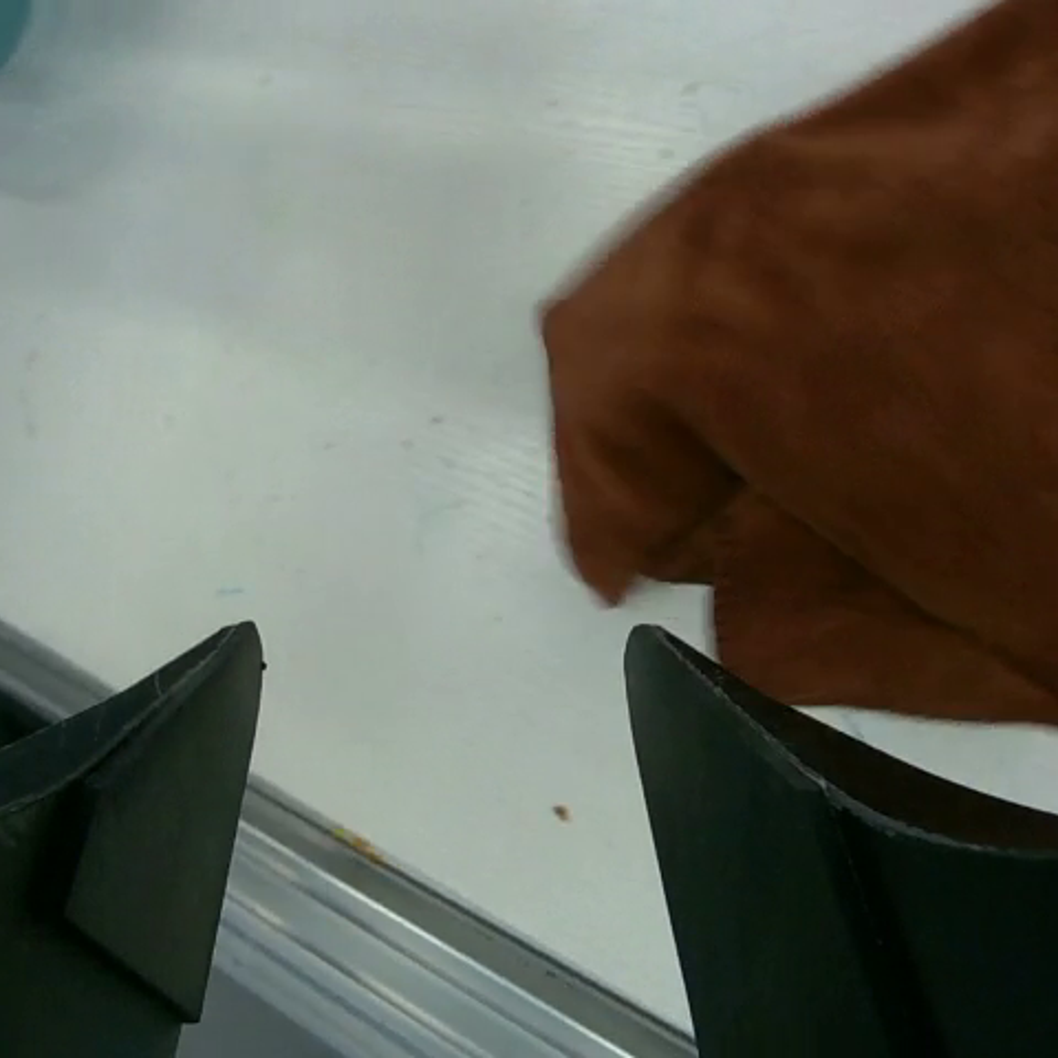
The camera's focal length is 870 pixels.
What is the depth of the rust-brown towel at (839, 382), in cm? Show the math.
Actual size ≈ 16.4 cm
Edge pixels: (839, 100), (839, 702)
Size in the image = 702 - 100 = 602 px
Distance from the camera = focal length · actual size / size in the image = 870 · 16.4 / 602 = 23.7 cm
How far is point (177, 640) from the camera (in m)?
0.406
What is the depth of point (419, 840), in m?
0.361
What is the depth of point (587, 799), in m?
0.319
